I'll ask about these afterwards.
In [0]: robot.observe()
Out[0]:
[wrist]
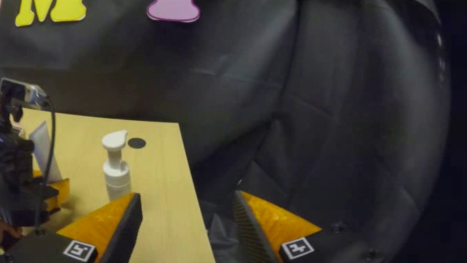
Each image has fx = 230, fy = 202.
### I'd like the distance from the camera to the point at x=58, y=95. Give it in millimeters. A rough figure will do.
613

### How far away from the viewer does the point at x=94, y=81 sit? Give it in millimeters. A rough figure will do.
637

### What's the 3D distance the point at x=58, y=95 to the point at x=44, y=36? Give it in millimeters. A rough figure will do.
251

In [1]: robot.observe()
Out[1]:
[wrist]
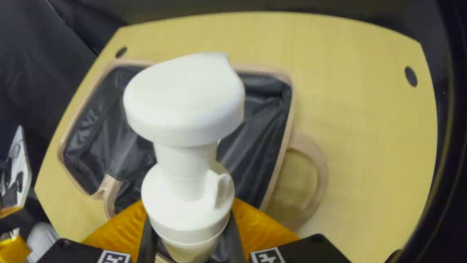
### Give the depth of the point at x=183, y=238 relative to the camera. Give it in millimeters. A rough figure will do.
93

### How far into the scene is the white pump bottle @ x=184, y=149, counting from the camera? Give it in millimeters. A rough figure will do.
63

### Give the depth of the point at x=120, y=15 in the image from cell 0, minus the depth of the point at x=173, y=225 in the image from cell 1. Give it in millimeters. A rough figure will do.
468

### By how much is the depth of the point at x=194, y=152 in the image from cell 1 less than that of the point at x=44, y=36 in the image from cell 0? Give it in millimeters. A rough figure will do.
426

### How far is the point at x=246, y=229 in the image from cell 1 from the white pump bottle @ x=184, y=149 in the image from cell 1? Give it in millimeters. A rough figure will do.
67

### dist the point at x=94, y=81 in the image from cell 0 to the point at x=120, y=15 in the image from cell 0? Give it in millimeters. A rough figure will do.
271

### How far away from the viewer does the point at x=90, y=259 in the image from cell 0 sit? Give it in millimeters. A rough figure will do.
57

